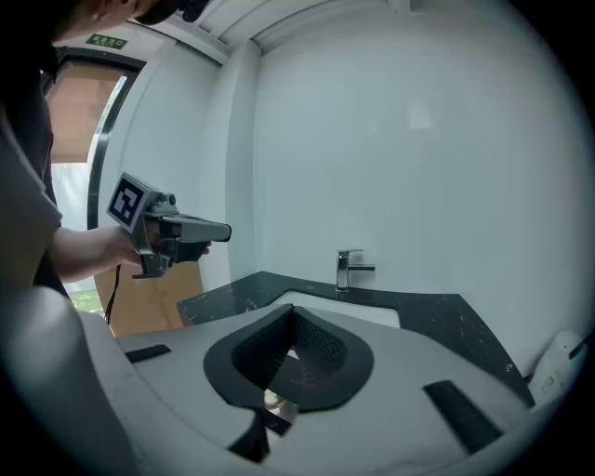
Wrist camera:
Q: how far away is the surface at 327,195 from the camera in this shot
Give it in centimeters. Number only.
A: 63.6
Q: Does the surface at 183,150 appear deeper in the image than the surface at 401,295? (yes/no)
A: yes
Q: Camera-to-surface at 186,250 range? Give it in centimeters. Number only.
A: 18.7
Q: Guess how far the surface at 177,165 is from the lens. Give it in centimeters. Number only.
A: 69.5
